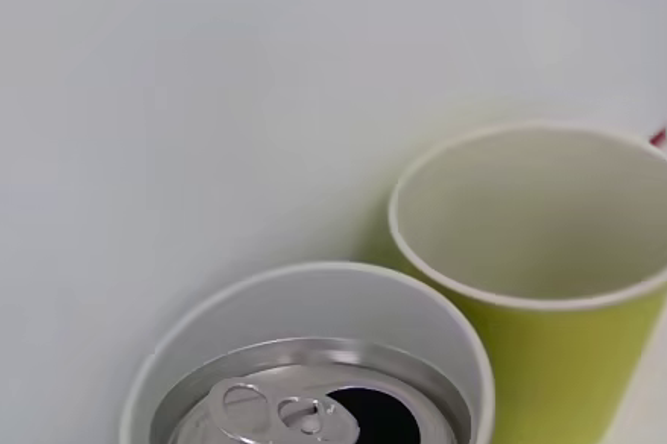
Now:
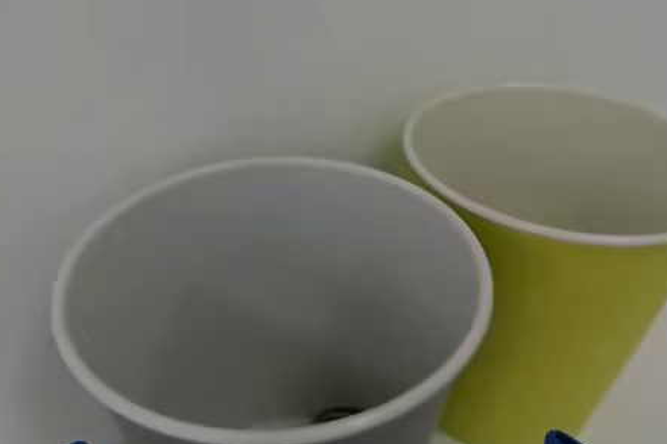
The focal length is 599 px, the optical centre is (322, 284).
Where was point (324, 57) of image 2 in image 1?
[311, 185]
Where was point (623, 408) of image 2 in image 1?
[650, 419]
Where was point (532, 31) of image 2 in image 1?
[495, 97]
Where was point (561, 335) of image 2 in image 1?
[575, 391]
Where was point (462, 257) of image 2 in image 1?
[471, 372]
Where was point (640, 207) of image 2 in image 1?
[627, 250]
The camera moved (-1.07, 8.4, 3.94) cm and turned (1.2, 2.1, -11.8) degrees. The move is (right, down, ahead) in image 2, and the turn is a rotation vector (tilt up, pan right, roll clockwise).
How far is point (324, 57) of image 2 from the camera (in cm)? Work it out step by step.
Match in image 1: (311, 185)
Lens distortion: small
With the camera's turn undone = (311, 185) rotated by (-1.2, -2.1, 11.8) degrees = (308, 195)
Shift in y = 195 - 57 = 138 px
Pixels from centre = 195 - 284 = -89 px
Depth = (focal length * move down - pixels from centre * move ahead) / shift = (599 * 8.4 - (-89) * 3.94) / 138 = (5031.6 - (-350.66)) / 138 = 5382.26 / 138 = 39.0 cm
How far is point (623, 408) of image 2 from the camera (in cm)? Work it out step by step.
Match in image 1: (650, 419)
Lens distortion: small
With the camera's turn undone = (650, 419) rotated by (-1.2, -2.1, 11.8) degrees = (589, 491)
Shift in y = 491 - 408 = 83 px
Pixels from centre = 491 - 284 = 207 px
Depth = (focal length * move down - pixels from centre * move ahead) / shift = (599 * 8.4 - 207 * 3.94) / 83 = (5031.6 - 815.58) / 83 = 4216.02 / 83 = 50.8 cm
